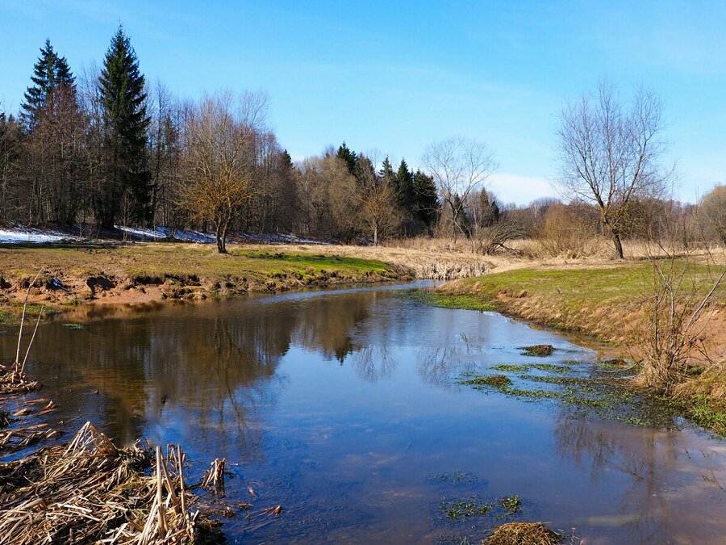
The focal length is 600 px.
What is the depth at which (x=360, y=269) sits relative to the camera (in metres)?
35.4

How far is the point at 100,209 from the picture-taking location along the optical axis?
143 ft

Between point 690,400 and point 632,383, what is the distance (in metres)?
1.14

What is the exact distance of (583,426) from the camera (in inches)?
319

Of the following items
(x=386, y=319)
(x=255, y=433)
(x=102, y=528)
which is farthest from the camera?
(x=386, y=319)

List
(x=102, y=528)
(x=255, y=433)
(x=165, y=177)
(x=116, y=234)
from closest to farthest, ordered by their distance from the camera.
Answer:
(x=102, y=528)
(x=255, y=433)
(x=116, y=234)
(x=165, y=177)

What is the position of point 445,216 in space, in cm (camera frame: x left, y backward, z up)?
(-767, -5653, 520)

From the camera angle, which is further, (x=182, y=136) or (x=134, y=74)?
(x=182, y=136)

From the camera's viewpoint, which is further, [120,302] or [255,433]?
[120,302]

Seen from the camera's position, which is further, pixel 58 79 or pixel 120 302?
pixel 58 79

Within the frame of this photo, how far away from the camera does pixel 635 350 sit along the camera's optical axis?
12.2 m

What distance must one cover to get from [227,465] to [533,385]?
5672 millimetres

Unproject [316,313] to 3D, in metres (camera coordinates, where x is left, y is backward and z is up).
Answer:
(1.53, -19.65, -1.35)

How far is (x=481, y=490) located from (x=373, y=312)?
551 inches

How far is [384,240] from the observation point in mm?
63538

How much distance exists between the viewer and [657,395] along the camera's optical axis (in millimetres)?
9431

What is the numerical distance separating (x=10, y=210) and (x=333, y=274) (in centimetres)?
2483

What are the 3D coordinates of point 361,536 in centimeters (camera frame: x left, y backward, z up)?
(1, -514, -225)

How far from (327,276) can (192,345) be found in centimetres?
1894

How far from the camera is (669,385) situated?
954cm

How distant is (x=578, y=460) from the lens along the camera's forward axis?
22.9 feet

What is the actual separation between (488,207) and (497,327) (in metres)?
47.4

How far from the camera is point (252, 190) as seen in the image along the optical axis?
3605 centimetres
